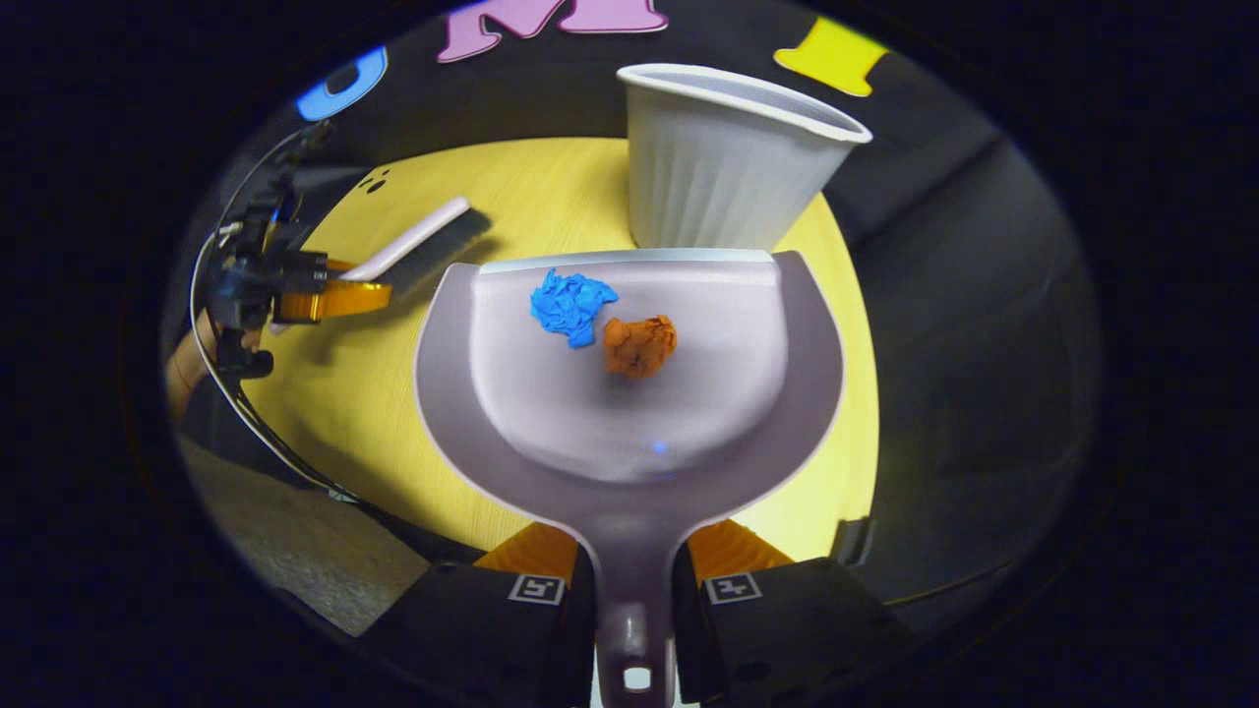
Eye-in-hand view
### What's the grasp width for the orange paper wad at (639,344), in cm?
3.8

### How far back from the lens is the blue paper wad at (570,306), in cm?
17.1

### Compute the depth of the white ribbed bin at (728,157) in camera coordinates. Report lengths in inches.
6.9

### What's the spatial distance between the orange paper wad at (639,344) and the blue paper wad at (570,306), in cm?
4.6

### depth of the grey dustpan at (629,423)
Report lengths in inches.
6.3

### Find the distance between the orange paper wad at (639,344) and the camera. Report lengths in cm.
16.5

